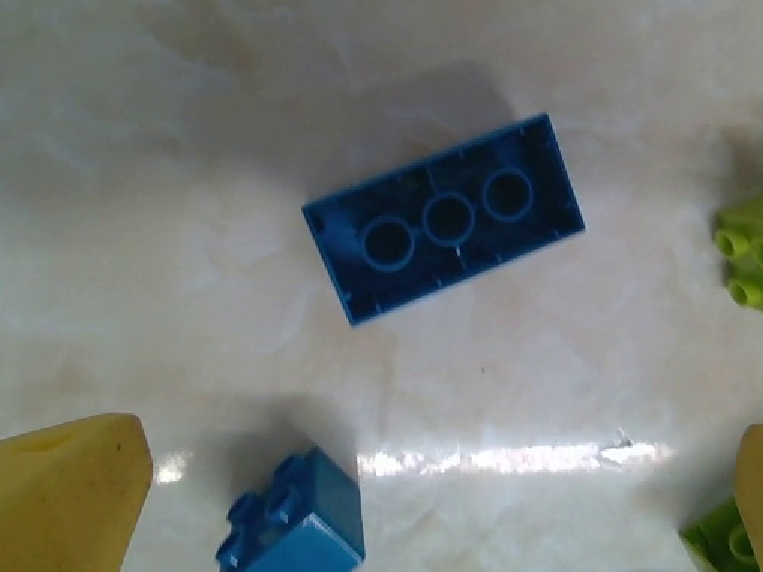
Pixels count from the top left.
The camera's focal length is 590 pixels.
How much farther forward along the gripper's pointing direction is the small blue brick at (291,529) than the fingertips? Use m. Answer in JSON.
Answer: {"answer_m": 0.023}
You're looking through the wrist camera. How would you move to aim straight at the glossy oblong blue brick at (445,219)? Use m. Answer in JSON. Use signs: + is left and up.
Answer: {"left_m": -0.001, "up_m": 0.011}
Looking through the wrist camera, do I go up or down to face the small blue brick at (291,529) head-on? Answer in JSON.
Answer: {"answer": "down"}
Robot self-check: advance 0.1 m in gripper direction; still short of the glossy oblong blue brick at (445,219)? Answer in JSON.
Answer: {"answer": false}
Compute the lateral displacement of the small blue brick at (291,529) from the center of the fingertips. Use m. Answer in JSON. Use signs: + is left.
Answer: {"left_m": 0.035}
